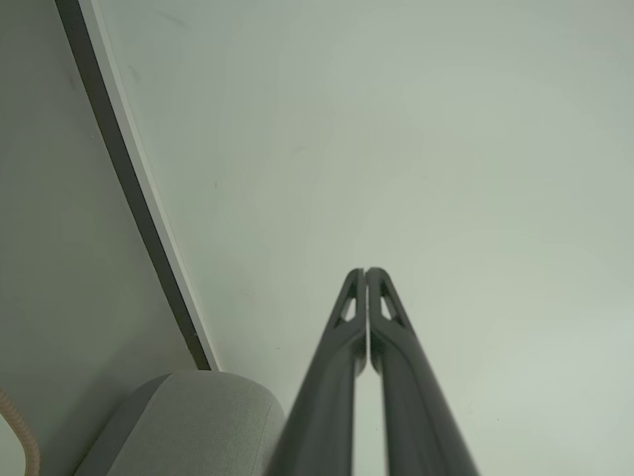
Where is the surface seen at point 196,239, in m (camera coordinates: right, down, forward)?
(-0.266, 0.005, 0.753)

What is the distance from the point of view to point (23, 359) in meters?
0.509

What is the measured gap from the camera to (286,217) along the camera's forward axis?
0.689 m

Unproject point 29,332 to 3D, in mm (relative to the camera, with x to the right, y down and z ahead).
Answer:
(-440, 145, 521)

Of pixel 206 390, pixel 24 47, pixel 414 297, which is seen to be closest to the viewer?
pixel 24 47

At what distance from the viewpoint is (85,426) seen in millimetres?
608

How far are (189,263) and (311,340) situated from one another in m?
0.364

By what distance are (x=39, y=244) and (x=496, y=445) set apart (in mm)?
1403

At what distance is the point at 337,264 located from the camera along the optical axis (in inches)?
28.81

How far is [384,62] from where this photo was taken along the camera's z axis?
51.9 cm

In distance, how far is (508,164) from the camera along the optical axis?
0.566 m

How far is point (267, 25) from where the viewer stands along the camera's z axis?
1.709ft

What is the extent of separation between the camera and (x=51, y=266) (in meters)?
0.561

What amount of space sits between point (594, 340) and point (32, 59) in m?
1.302

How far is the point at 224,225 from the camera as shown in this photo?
0.721 m

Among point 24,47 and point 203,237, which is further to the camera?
point 203,237

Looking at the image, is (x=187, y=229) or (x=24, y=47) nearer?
(x=24, y=47)

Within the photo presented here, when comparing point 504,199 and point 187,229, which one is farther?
point 187,229

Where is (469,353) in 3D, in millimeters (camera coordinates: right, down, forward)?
(421, 319, 822)

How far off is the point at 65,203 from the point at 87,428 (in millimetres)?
411

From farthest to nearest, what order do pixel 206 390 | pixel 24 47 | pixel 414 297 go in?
pixel 414 297
pixel 206 390
pixel 24 47

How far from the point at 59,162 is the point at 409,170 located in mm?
604

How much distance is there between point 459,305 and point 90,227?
2.615 ft
